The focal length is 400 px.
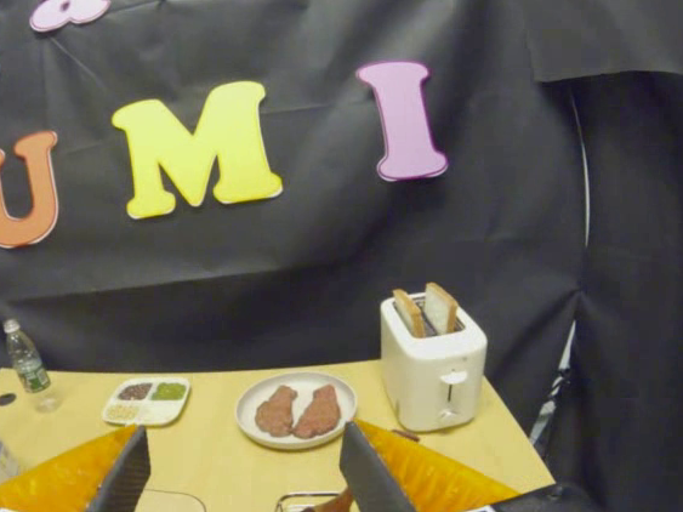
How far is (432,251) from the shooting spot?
854 millimetres

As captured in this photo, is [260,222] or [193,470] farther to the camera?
[260,222]

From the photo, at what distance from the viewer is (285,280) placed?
822 mm

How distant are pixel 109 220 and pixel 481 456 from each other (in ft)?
2.856

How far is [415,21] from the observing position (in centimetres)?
77.2

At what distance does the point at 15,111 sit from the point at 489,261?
120.7cm

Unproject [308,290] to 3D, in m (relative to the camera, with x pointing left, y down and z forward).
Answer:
(0.069, 0.084, 0.834)

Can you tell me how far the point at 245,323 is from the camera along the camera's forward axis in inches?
32.59

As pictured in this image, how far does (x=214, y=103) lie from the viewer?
0.755 metres

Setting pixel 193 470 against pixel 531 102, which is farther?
pixel 531 102

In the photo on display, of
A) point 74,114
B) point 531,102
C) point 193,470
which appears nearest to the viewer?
point 193,470

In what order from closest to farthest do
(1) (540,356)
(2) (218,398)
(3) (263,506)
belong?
(3) (263,506)
(2) (218,398)
(1) (540,356)

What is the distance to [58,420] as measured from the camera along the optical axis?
51.7 centimetres

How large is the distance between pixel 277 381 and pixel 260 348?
214 mm

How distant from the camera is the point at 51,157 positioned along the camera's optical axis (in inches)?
27.38

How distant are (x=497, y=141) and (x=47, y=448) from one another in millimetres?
1143

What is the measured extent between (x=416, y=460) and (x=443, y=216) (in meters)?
0.778

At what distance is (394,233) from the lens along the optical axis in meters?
0.838

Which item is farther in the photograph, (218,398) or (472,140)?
(472,140)

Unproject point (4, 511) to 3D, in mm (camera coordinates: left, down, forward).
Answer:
(70, 67, 44)

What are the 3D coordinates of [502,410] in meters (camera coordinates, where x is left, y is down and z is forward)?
(-0.267, 0.256, 0.529)

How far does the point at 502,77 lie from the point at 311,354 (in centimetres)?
89.2

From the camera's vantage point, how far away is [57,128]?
686mm
